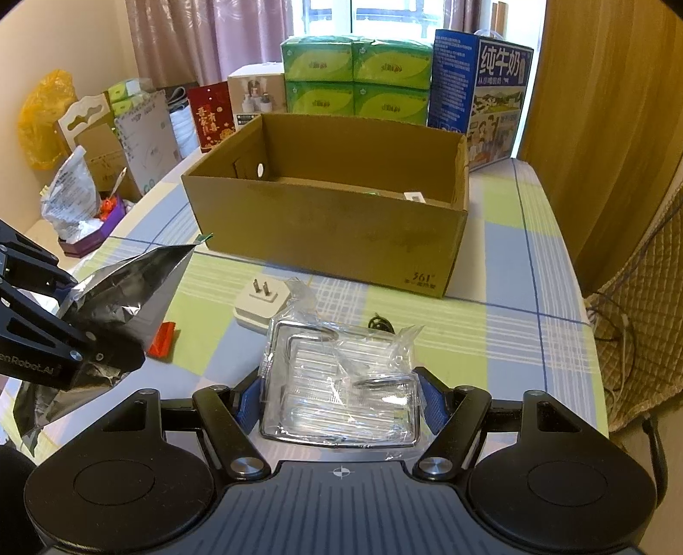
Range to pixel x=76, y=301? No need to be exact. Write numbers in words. eleven centimetres
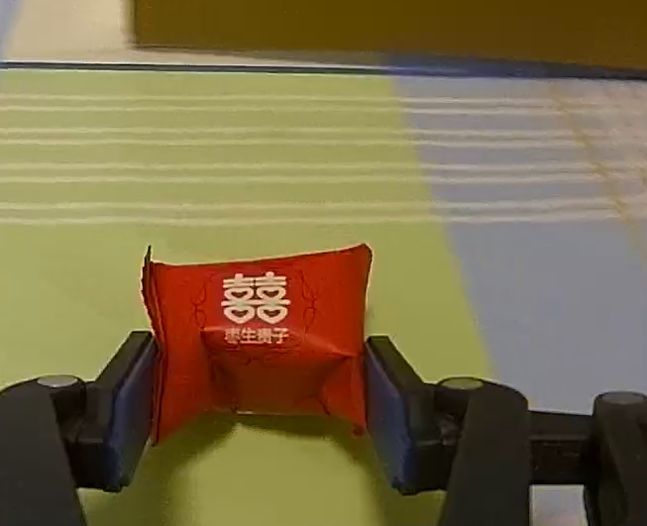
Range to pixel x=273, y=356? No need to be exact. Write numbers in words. fourteen centimetres
